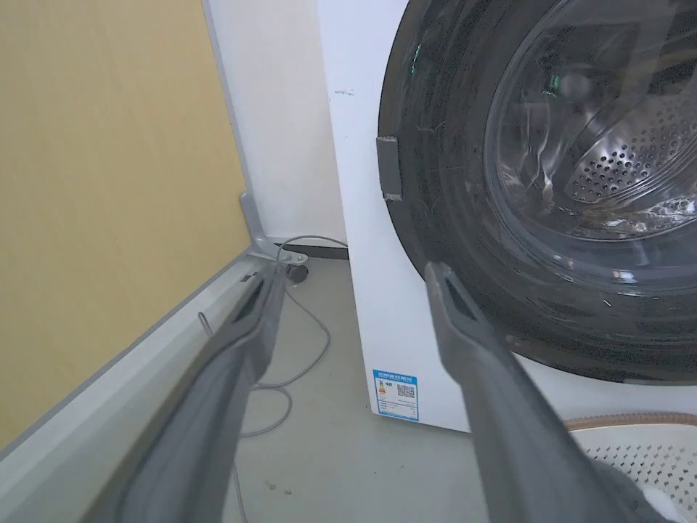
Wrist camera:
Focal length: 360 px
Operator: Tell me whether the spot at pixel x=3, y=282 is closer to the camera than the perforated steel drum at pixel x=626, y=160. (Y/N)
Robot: N.
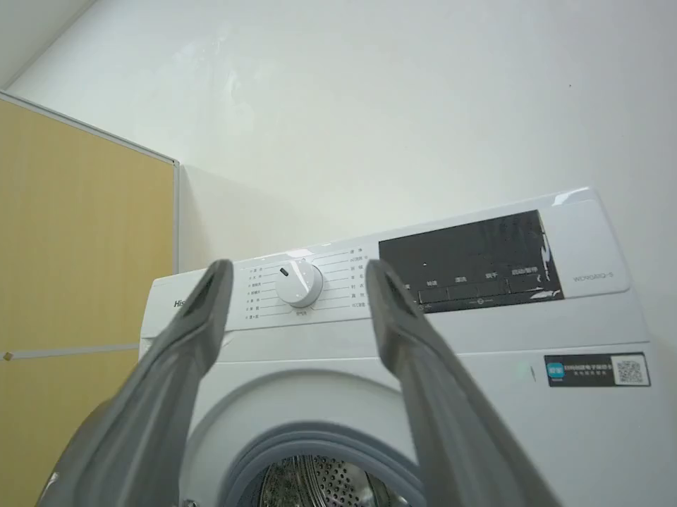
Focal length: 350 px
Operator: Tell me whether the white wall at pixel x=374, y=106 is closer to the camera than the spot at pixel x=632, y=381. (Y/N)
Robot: N.
